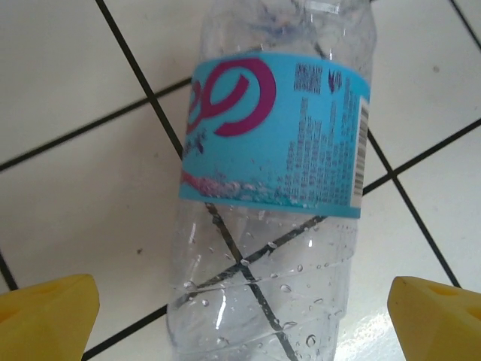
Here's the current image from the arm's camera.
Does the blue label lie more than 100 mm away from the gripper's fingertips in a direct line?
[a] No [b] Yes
a

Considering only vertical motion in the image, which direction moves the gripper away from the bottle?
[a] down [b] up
a

